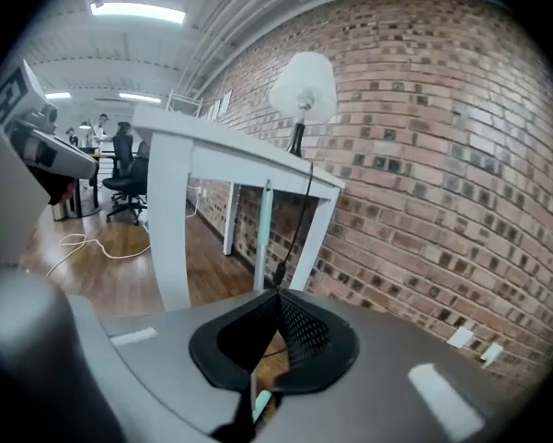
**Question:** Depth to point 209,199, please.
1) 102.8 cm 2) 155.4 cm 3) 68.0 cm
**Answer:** 2)

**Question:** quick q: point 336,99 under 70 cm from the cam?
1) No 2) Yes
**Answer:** 2)

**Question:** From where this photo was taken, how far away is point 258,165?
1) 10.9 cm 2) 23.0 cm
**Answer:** 2)

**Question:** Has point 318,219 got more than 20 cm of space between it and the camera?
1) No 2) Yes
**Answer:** 2)

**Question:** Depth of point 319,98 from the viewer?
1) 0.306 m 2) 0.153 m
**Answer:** 1)

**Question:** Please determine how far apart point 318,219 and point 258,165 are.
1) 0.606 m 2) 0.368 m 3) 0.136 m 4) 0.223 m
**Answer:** 2)

